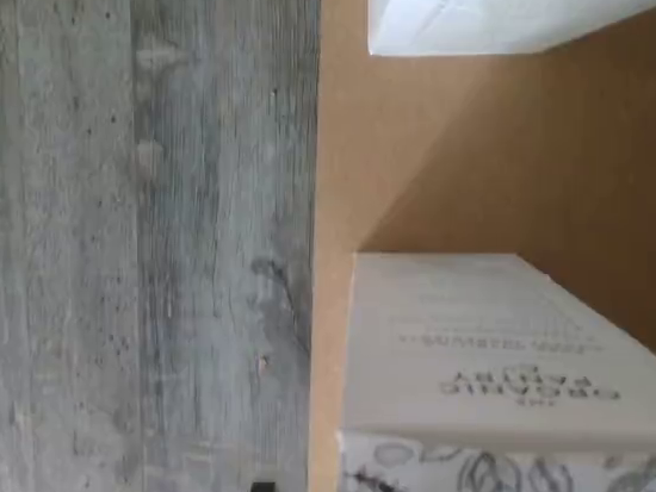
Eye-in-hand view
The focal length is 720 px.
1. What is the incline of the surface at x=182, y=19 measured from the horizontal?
0°
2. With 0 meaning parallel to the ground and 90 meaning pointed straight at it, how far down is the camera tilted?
81°
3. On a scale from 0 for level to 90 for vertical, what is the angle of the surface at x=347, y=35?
7°
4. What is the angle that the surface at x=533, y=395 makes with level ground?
89°
